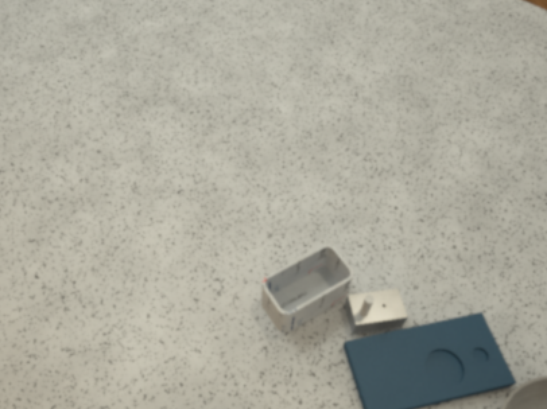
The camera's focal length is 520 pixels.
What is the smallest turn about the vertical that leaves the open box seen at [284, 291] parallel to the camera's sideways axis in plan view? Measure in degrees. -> 32 degrees.
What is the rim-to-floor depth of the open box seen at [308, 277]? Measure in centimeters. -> 4.9 centimetres.
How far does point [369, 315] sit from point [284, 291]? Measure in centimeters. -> 10.6 centimetres.
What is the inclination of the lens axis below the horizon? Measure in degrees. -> 54 degrees.
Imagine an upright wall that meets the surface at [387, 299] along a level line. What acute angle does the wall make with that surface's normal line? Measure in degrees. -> 1 degree.
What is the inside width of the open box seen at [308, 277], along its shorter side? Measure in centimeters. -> 4.6 centimetres.
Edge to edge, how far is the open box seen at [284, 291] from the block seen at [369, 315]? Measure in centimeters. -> 0.6 centimetres.
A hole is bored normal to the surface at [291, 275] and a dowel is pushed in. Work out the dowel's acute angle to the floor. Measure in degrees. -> 1 degree.
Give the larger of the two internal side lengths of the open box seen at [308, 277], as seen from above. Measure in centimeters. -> 9.3 centimetres.
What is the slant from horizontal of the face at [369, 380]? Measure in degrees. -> 0 degrees.
